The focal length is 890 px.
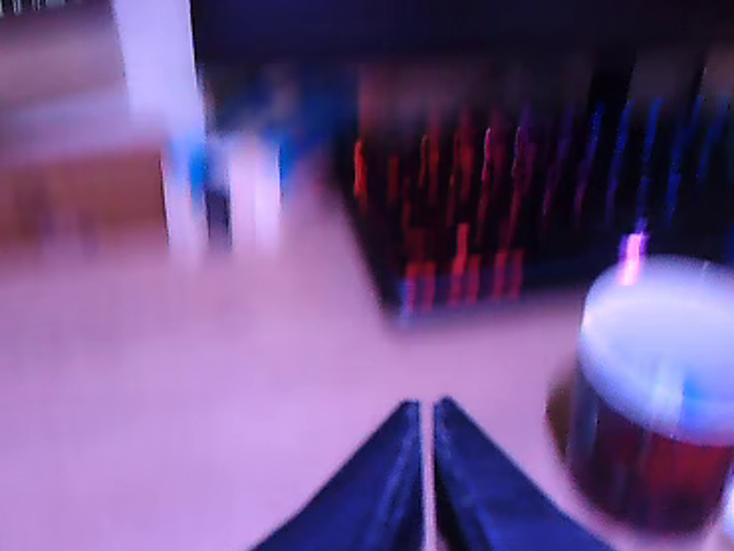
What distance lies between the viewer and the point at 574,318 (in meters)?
0.49

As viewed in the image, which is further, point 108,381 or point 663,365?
point 108,381

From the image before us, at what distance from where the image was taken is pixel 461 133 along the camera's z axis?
1.857 feet

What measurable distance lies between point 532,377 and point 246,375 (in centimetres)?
14.3

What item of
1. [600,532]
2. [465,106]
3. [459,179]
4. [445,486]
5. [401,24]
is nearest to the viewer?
[445,486]

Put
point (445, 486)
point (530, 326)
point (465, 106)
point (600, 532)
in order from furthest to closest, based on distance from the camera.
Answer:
point (465, 106), point (530, 326), point (600, 532), point (445, 486)

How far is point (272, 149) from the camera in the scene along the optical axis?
51.3cm

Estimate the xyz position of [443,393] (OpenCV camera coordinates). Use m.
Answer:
(0.038, 0.058, 0.443)

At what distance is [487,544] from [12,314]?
0.44m

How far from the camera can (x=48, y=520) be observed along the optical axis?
0.38m

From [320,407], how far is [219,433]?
0.05 m

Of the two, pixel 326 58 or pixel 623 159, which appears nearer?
pixel 326 58

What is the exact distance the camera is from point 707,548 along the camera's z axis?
37.7 cm

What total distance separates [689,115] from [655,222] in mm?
140

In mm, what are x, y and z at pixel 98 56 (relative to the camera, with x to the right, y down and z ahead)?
(-148, -121, 492)

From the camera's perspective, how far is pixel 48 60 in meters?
0.49

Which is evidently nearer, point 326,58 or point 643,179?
point 326,58

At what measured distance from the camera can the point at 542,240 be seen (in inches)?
18.98

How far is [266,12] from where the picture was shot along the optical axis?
0.41 metres

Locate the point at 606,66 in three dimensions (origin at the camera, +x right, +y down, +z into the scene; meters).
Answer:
(0.125, -0.110, 0.462)

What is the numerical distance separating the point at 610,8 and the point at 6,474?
355 mm

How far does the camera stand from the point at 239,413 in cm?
42.7

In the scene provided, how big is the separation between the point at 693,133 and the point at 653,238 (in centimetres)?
13.1
